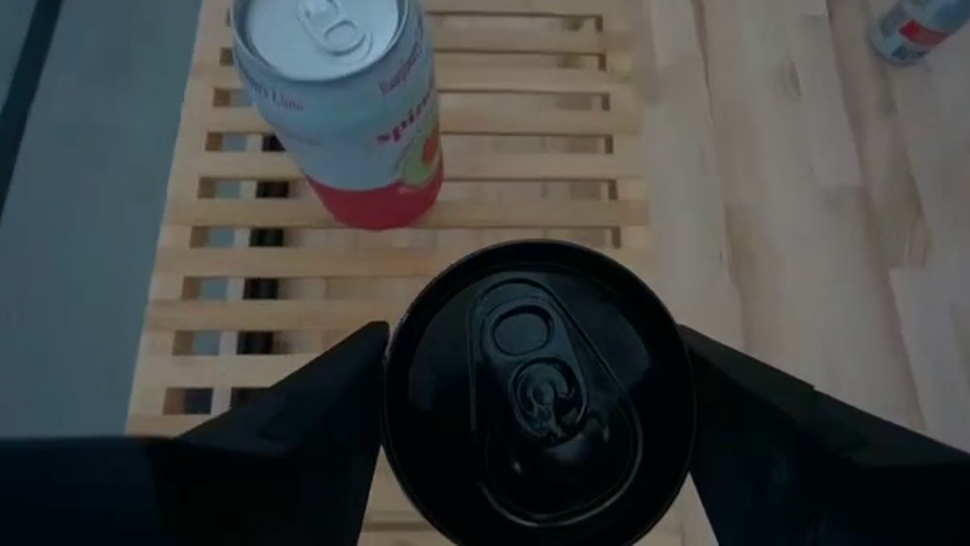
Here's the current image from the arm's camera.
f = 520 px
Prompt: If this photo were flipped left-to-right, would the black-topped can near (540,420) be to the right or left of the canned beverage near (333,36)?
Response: left

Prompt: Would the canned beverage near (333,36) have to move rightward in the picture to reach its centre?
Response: yes

